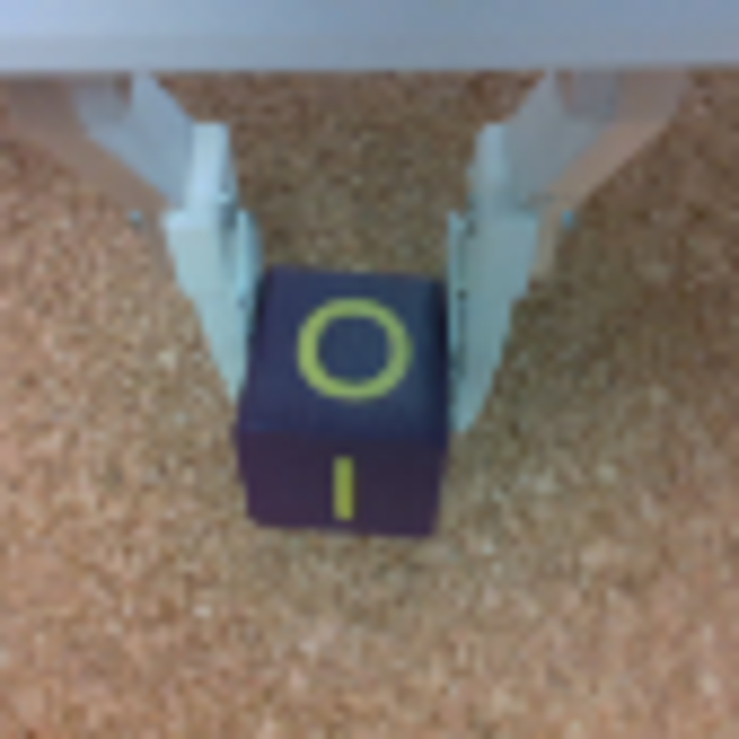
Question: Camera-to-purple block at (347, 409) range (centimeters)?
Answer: About 16.0 centimeters

